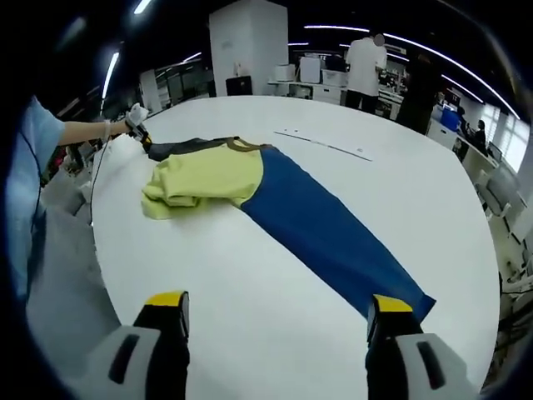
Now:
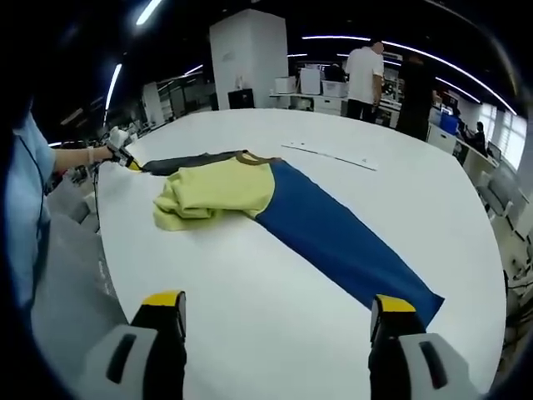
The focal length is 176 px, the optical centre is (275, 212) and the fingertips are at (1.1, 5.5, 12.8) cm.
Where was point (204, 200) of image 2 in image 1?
[190, 188]
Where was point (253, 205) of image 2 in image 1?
[239, 193]
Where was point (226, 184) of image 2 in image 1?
[213, 171]
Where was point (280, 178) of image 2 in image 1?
[269, 166]
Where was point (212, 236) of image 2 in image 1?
[198, 225]
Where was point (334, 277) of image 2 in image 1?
[320, 272]
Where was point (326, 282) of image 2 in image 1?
[312, 277]
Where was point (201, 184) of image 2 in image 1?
[188, 172]
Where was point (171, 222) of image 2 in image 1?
[157, 210]
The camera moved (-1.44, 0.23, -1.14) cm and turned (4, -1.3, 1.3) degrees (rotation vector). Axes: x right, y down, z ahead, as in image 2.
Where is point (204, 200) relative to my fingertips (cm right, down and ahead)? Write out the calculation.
Match in image 1: (190, 188)
Lens distortion: too large to triangulate
Depth by eye ≈ 26.0 cm
Right of the camera ≈ -11.2 cm
Down from the camera ≈ -1.9 cm
Offset = (right, down, depth) - fingertips = (-11.2, -1.9, 26.0) - (1.1, 5.5, 12.8) = (-12.3, -7.4, 13.2) cm
Between the fingers? no
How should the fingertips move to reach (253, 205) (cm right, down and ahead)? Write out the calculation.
Match in image 1: (239, 193)
Lens distortion: small
Corrected for the turn = (239, 193) rotated by (-4, 1.3, -1.3) degrees = (243, 206)
Parallax in x = 243 - 253 = -10 px
Pixels from centre = 243 - 275 = -32 px
Depth = (focal length × move right - pixels from centre × move ahead) / parallax = (176 × (-1.44) - (-32) × (-1.14)) / (-10) = (-253.44 - 36.48) / (-10) = -289.92 / (-10) = 29.0 cm
Right of the camera = (x - centre x) × depth / focal length = (253 - 275) × 29.0 / 176 = -3.6 cm
Down from the camera = (y - centre y) × depth / focal length = (205 - 212) × 29.0 / 176 = -1.2 cm
Offset = (right, down, depth) - fingertips = (-3.6, -1.2, 29.0) - (1.1, 5.5, 12.8) = (-4.7, -6.7, 16.2) cm
Between the fingers? no
